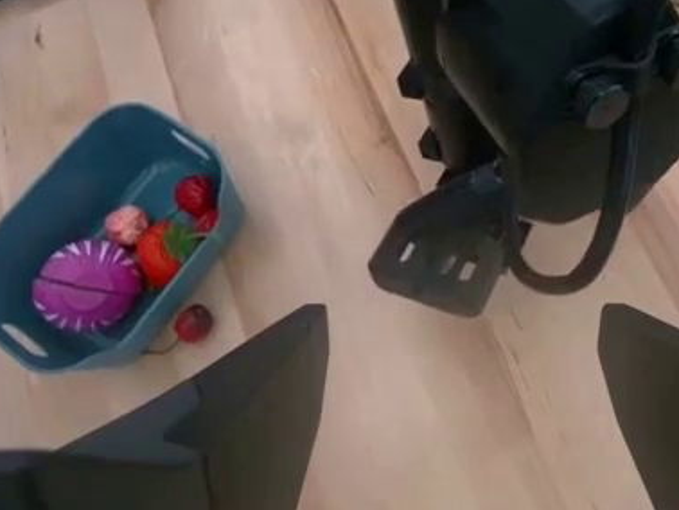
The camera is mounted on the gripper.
Question: The red berry seen at (x=193, y=320) is where the magenta-purple ball seen at (x=88, y=284) has to end up. Which way does it move, left or right?
[A] right [B] left
Answer: A

Question: In the camera's frame, what displacement brings the strawberry seen at (x=167, y=239) to where the red berry seen at (x=193, y=320) is? Give left/right, up/down and forward/back.
[A] right: 0.013 meters, then up: 0.049 meters, then forward: 0.004 meters [B] right: 0.013 meters, then down: 0.049 meters, then forward: 0.004 meters
Answer: B

Question: Would the fingertips overshoot the level of the magenta-purple ball seen at (x=88, y=284) were the gripper moved 0.3 meters forward along its axis?
[A] No [B] Yes
Answer: B

